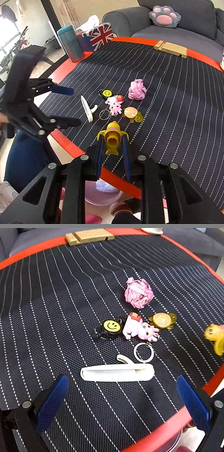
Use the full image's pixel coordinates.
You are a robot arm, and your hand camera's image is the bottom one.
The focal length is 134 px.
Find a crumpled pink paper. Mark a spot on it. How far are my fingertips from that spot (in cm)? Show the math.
Where the fingertips would meet: at (122, 373), depth ≈ 13.1 cm
Crumpled pink paper: at (138, 295), depth ≈ 16.8 cm
Ahead = object depth - fingertip depth = 16.8 - 13.1 = 3.7 cm
Right of the fingertips ≈ 2.1 cm
Down from the fingertips ≈ -9.2 cm
Total distance = √(ahead² + right² + down²) = √(3.7² + 2.1² + (-9.2)²) = 10.1 cm
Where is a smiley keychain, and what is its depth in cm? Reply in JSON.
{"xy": [111, 326], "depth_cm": 15.7}
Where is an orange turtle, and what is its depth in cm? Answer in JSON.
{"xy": [162, 320], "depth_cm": 17.5}
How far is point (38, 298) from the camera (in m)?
0.17
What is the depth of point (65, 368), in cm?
13.8
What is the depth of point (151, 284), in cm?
22.1
